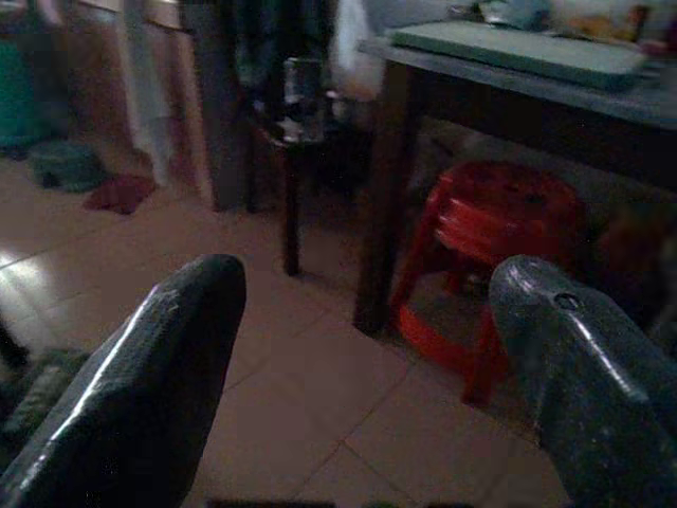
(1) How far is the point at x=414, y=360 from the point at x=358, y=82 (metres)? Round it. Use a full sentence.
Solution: The estimated distance from the point at x=358, y=82 to the point at x=414, y=360 is 0.70 m.
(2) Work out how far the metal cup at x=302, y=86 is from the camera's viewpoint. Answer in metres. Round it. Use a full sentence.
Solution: In this image, the depth of the metal cup at x=302, y=86 is roughly 0.99 m.
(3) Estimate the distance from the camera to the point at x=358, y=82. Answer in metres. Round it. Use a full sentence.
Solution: The point at x=358, y=82 lies at roughly 1.08 m from the camera.
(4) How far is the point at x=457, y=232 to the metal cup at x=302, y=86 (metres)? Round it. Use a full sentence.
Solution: distance from the point at x=457, y=232 to the metal cup at x=302, y=86 is roughly 0.49 m
